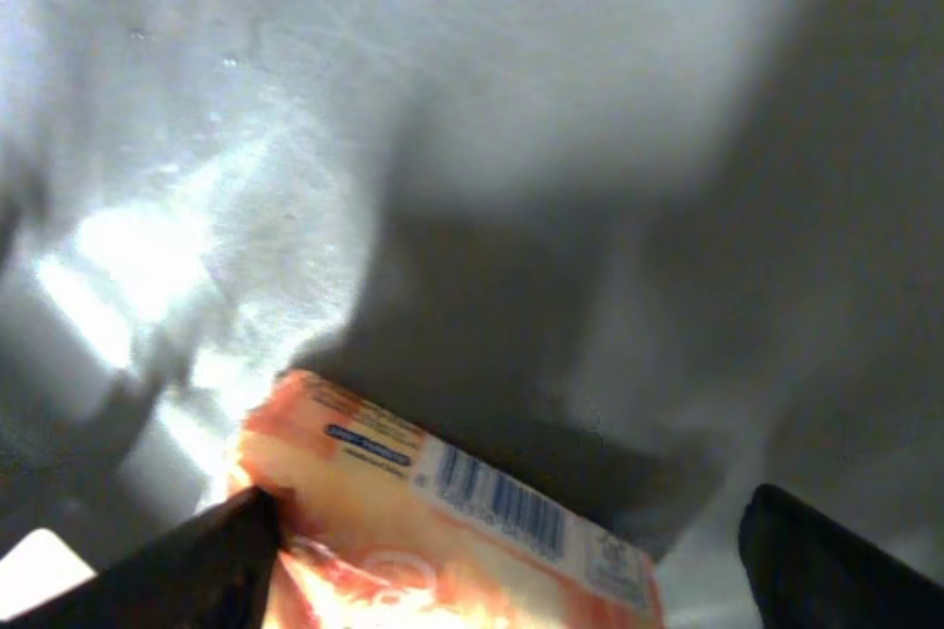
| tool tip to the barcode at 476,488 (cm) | 0.7 |
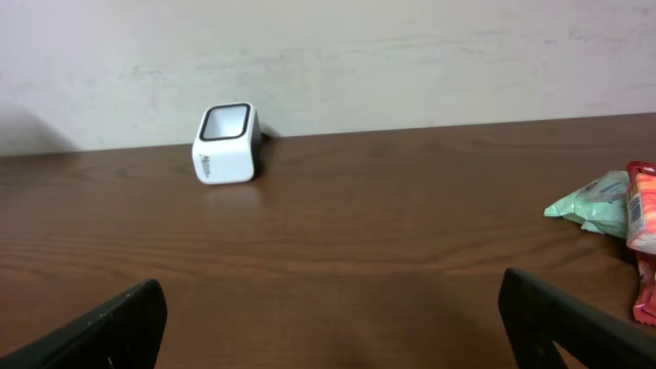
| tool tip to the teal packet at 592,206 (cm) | 35.8 |
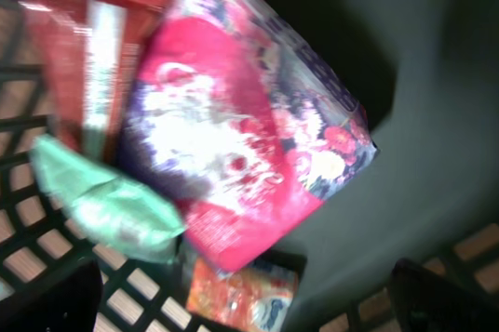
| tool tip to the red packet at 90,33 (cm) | 11.6 |
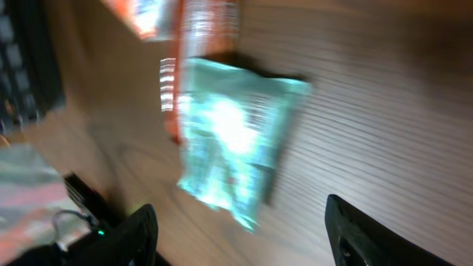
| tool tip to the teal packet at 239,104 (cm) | 8.6 |
